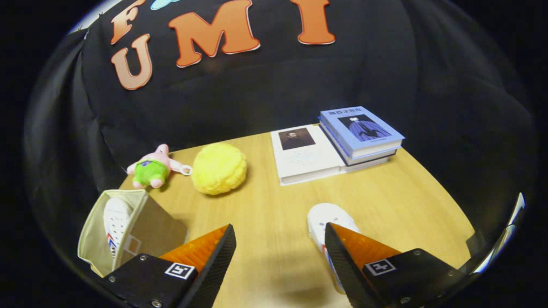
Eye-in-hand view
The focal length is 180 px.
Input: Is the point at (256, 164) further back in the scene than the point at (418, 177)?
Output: yes
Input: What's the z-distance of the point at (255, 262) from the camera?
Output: 263 mm
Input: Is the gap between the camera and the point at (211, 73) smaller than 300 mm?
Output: no
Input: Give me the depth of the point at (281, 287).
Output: 210 mm
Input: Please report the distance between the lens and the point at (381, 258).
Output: 73 mm
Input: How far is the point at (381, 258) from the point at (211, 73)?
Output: 760 mm
